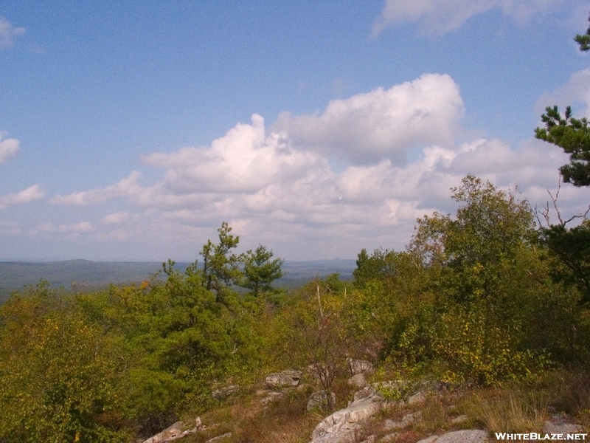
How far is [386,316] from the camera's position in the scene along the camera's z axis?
70.9ft

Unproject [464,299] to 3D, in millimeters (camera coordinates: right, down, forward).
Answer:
(8075, 3712, 19578)

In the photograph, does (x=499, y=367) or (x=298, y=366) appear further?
(x=298, y=366)

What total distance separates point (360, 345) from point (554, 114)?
1239cm

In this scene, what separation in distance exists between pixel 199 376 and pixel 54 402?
6.41 m

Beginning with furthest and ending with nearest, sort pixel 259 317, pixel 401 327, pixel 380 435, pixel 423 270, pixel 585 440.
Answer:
pixel 259 317 → pixel 423 270 → pixel 401 327 → pixel 380 435 → pixel 585 440

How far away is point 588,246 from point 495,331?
3.51 metres

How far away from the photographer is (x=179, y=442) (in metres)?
18.1

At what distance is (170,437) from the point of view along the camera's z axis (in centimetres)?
1905

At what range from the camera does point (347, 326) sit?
17250 mm

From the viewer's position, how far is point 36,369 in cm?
1880

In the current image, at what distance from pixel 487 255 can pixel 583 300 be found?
9.03m

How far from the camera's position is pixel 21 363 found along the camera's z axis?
65.2 ft

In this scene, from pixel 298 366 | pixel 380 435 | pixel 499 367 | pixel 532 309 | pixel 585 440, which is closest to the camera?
pixel 585 440

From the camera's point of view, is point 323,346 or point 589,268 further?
point 323,346

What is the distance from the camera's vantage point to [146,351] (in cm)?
2153

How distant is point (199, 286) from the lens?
2258 centimetres

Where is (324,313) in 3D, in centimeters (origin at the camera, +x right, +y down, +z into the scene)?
(112, 355, 1584)

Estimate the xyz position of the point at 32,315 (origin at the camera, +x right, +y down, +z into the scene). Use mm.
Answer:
(-23460, 8414, 36719)

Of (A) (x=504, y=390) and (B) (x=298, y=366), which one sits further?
(B) (x=298, y=366)

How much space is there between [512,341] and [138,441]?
19699mm

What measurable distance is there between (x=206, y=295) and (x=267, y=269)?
1301 inches

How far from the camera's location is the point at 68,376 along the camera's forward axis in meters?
18.7
